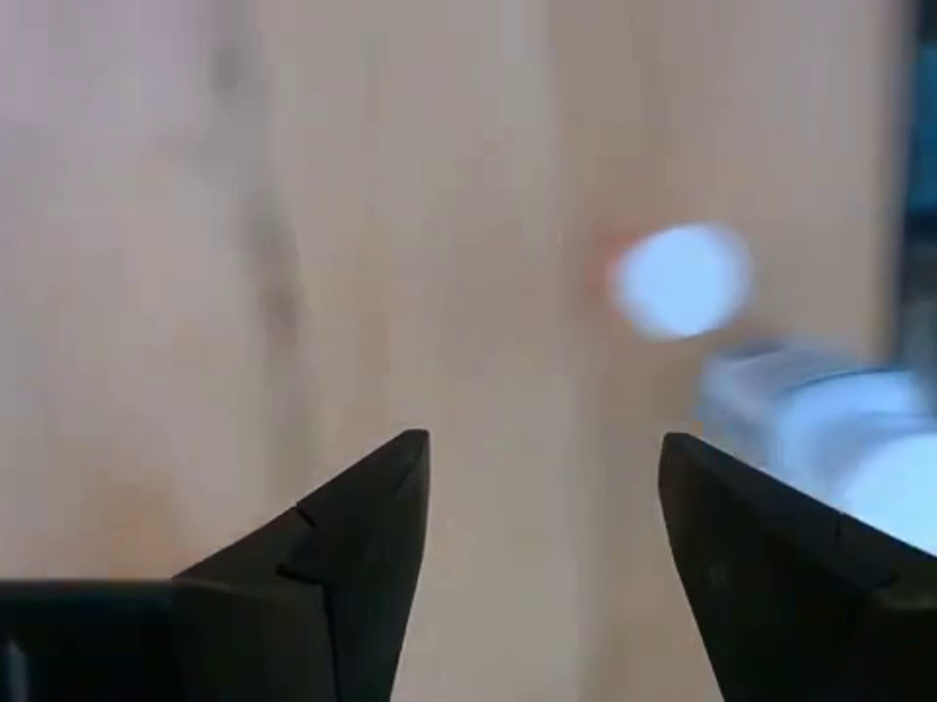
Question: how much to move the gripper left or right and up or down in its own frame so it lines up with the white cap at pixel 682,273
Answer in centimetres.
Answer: right 3.5 centimetres and up 2.3 centimetres

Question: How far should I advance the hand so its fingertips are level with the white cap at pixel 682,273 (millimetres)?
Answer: 50 millimetres

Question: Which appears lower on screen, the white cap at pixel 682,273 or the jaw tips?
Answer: the jaw tips

